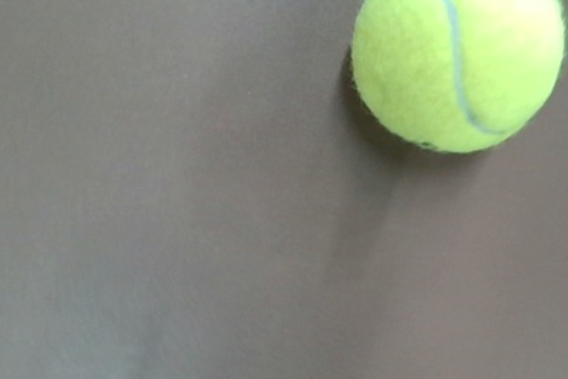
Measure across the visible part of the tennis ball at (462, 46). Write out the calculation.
True span ~ 6.4 cm
Endpoints: (358, 18), (557, 72)
Span in pixels = sqrt((557 - 358)**2 + (72 - 18)**2) = 206 px
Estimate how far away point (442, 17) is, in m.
0.156
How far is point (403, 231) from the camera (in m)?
0.227
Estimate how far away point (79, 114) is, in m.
0.197
